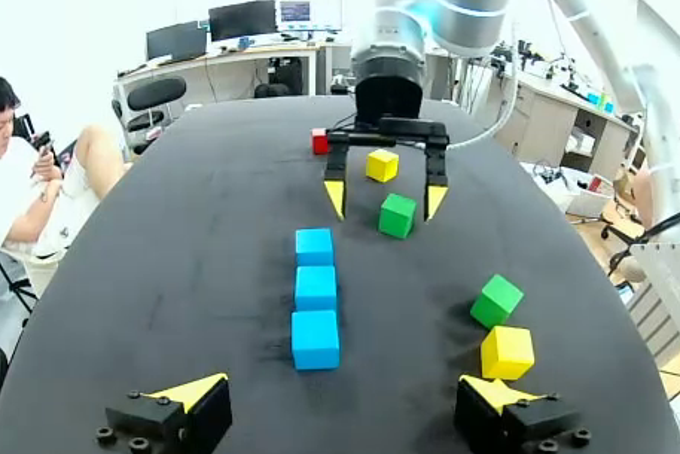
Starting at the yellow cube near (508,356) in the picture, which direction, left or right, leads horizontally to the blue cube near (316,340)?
left
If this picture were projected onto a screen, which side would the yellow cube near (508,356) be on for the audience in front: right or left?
right
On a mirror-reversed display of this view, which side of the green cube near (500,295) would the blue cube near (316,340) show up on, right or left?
right
